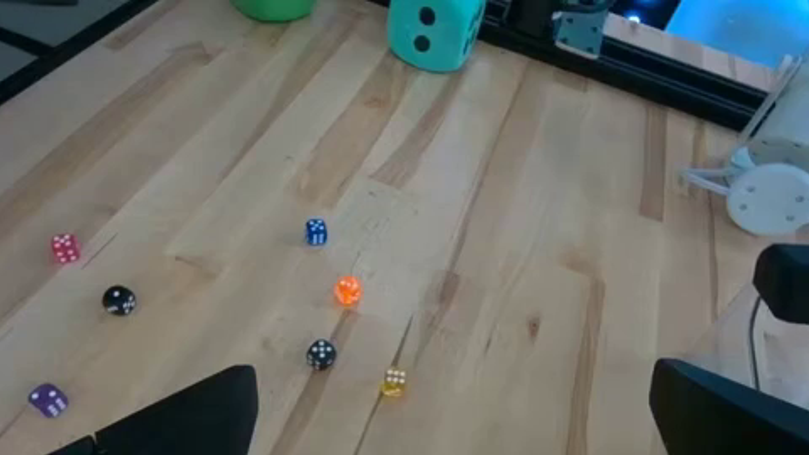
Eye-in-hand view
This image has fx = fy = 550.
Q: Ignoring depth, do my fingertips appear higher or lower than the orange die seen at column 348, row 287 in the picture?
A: Lower.
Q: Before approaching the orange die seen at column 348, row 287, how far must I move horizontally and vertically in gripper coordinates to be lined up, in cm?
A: 5.6 cm left / 6.7 cm down.
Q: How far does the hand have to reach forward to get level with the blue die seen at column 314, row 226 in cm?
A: Approximately 29.2 cm.
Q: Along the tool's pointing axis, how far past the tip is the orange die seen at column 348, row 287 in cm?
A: Approximately 25.4 cm.
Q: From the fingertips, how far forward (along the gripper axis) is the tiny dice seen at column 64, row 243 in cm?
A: Approximately 24.2 cm.
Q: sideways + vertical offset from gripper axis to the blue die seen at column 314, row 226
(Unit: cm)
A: 8.3 cm left / 3.4 cm down.
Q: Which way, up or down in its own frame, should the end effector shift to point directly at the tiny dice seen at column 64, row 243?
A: Down.
